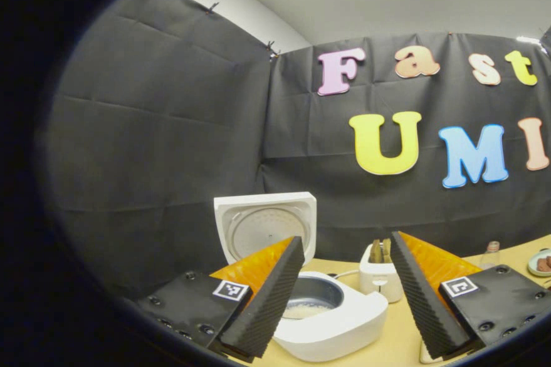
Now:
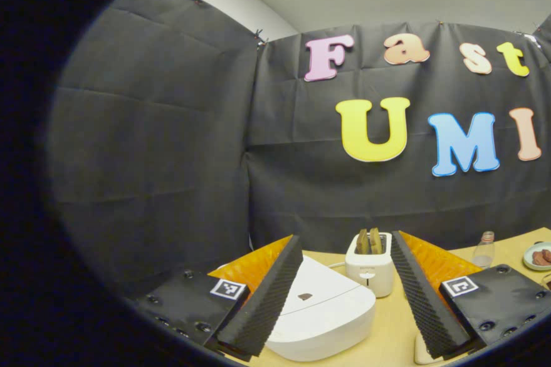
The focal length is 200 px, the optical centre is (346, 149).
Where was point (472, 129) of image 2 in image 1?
[482, 141]
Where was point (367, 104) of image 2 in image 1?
[380, 118]
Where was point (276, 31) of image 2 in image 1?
[288, 43]
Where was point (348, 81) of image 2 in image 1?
[361, 95]
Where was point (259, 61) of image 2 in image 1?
[272, 74]
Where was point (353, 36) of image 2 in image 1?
[364, 49]
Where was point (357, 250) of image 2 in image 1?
[370, 259]
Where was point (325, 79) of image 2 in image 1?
[338, 93]
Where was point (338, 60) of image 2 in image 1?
[351, 74]
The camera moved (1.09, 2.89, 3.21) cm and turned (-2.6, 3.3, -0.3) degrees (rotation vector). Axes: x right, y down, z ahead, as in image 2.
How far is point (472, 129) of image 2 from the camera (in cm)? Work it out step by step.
Same point in image 1: (482, 141)
Lens distortion: too large to triangulate
Estimated depth ≈ 81.9 cm
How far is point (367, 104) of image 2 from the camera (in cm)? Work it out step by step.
Same point in image 1: (380, 118)
Lens distortion: too large to triangulate
Estimated depth ≈ 95.1 cm
